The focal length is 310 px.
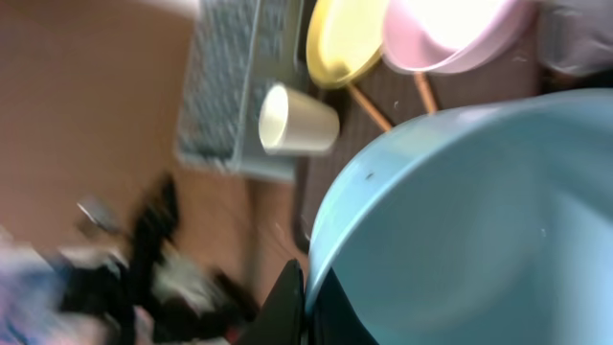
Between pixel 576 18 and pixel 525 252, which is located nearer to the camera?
pixel 525 252

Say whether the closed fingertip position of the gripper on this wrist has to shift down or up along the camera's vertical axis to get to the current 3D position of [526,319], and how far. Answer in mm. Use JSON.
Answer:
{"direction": "down", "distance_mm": 19}

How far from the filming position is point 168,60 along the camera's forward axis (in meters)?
0.979

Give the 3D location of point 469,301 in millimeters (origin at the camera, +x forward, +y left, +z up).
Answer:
(121, -65, -51)

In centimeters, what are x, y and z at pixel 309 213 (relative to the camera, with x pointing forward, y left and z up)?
(42.8, -0.8, -5.8)

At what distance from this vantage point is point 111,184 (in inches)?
36.69

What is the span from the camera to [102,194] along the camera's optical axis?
92.3 centimetres

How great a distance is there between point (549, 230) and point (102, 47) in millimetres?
1094

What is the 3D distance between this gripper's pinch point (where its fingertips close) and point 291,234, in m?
0.361

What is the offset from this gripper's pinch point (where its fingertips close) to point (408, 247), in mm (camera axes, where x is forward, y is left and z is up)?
(25, -41, 5)

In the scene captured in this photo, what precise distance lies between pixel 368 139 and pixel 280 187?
0.210 m

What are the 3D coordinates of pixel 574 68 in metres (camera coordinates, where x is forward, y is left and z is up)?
(0.193, -0.170, 0.064)

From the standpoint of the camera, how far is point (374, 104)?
34.5 cm

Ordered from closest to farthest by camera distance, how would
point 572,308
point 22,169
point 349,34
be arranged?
point 572,308
point 349,34
point 22,169

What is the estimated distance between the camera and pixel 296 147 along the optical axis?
1.226 feet

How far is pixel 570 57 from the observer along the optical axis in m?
0.195

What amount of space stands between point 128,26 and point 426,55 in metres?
0.958

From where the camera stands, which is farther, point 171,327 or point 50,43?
point 50,43

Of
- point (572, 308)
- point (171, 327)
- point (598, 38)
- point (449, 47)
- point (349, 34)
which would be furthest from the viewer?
point (171, 327)

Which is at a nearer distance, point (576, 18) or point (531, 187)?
point (531, 187)

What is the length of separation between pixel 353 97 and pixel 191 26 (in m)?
0.848

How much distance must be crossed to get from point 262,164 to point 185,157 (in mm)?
348

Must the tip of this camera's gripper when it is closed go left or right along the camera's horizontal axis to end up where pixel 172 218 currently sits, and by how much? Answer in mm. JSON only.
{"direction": "left", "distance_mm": 194}

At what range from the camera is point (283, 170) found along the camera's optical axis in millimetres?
470

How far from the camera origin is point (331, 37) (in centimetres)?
43.0

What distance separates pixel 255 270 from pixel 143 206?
0.219 m

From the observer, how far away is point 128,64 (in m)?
0.925
